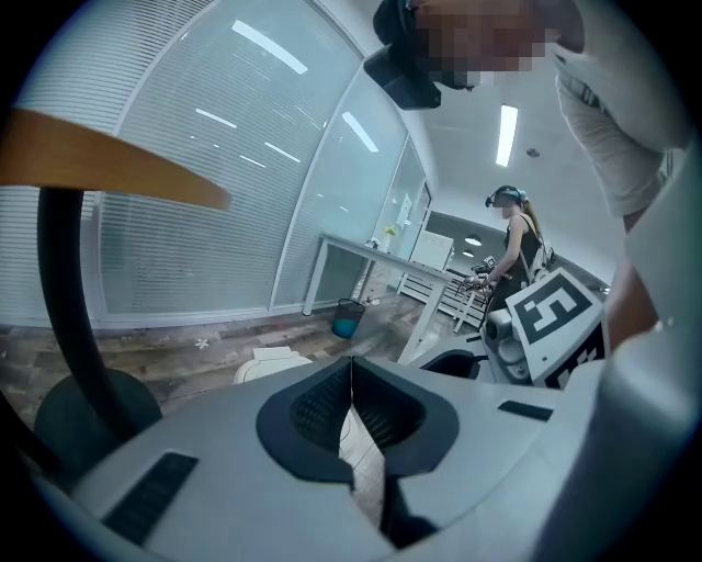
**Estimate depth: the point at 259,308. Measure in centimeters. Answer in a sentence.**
From where the picture was taken, the point at 259,308 is about 115.1 cm away.

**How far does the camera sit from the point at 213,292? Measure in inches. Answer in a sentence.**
The point at 213,292 lies at roughly 32.9 in from the camera.

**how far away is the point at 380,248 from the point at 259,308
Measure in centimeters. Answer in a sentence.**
The point at 259,308 and the point at 380,248 sit about 135.9 cm from each other.

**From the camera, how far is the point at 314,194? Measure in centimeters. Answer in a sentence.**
The camera is separated from the point at 314,194 by 114.3 cm.

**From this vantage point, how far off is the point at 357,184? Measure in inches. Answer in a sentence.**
The z-distance from the camera to the point at 357,184 is 56.6 in.

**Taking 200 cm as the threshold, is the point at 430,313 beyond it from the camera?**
No

